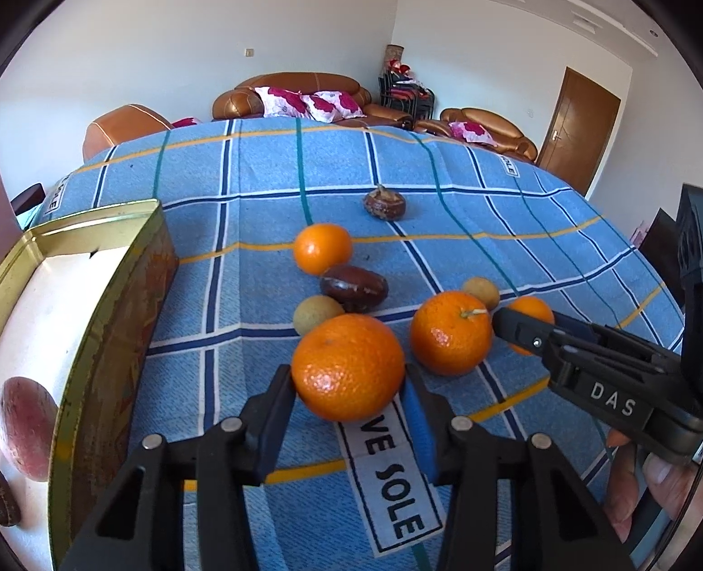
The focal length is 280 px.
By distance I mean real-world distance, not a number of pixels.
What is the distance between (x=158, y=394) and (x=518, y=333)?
0.196 m

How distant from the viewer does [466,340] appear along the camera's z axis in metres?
0.125

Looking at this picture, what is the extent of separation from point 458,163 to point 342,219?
7.58 inches

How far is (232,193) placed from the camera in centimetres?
24.3

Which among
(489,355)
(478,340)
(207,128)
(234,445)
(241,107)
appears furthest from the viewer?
(241,107)

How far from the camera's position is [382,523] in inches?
3.33

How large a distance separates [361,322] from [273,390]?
4.5 cm

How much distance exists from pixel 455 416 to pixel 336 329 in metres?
0.057

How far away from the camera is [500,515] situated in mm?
86

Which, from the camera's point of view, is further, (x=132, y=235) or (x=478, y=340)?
(x=132, y=235)

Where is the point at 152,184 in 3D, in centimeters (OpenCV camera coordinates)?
(-20.3, -10.7, 21.7)

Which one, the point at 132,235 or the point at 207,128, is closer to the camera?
the point at 132,235

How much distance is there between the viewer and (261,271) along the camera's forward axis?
0.594 feet

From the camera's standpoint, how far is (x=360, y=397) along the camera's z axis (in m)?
0.094

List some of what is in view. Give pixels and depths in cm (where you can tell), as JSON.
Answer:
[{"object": "gold tin", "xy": [105, 310]}, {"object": "wrinkled dark fruit", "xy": [385, 205], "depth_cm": 24.3}, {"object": "stem", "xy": [473, 313], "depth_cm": 12.7}, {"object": "dark brown fruit", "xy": [355, 286], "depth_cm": 14.9}, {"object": "large orange", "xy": [348, 367], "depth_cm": 9.7}, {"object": "reddish fruit", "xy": [24, 425]}]

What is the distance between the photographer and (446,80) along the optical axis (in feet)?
9.883

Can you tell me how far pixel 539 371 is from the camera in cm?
15.2

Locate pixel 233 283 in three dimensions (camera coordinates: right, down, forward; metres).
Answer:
(-0.077, -0.002, 0.168)
